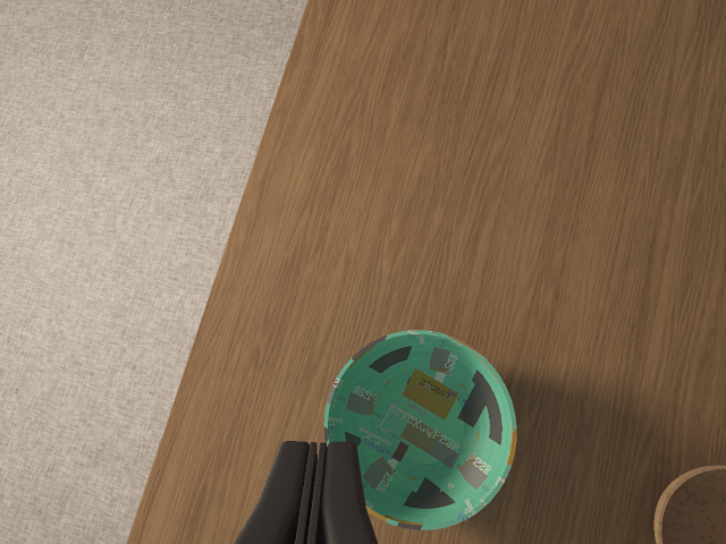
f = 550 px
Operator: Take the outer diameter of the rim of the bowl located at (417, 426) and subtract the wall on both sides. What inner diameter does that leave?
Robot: 12.9 cm
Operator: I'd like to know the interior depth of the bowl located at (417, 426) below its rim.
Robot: 6.2 cm
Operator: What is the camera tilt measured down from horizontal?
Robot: 73 deg
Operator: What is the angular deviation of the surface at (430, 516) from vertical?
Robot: 11 deg
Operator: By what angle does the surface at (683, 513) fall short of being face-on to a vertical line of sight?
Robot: 0 deg
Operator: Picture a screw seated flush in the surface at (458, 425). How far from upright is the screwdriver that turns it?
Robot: 3 deg
